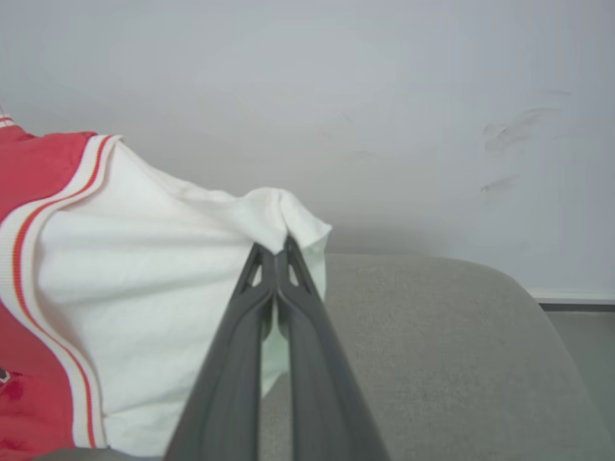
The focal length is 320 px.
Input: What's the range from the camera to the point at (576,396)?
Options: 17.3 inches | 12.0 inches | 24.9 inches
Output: 12.0 inches
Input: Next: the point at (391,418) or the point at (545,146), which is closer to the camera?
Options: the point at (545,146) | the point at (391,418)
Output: the point at (391,418)
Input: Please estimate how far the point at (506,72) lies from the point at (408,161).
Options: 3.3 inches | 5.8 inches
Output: 5.8 inches
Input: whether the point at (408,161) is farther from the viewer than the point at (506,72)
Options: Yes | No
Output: Yes
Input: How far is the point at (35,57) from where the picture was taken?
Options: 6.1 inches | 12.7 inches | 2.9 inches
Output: 12.7 inches
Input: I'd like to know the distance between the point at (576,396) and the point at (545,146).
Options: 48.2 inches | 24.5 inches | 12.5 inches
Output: 12.5 inches
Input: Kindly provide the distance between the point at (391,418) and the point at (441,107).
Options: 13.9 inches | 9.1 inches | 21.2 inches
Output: 13.9 inches
